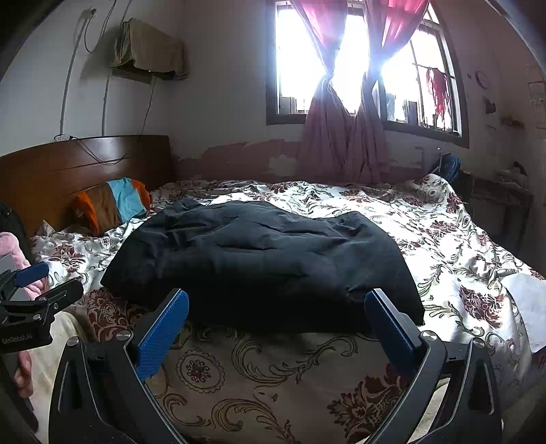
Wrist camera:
**Question:** From this vantage point, how far off is the surface at [212, 68]? Tell me briefly.
**Answer:** That's 129.9 centimetres.

**Question:** From this vantage point, how far off is the surface at [410, 338]? Tell me briefly.
**Answer:** That's 6.2 centimetres.

**Question:** From this vantage point, how far off is the surface at [255, 88]? Tell me briefly.
**Answer:** That's 133.4 centimetres.

**Question:** From this vantage point, how far off is the surface at [275, 220]? Tell me briefly.
**Answer:** That's 37.6 centimetres.

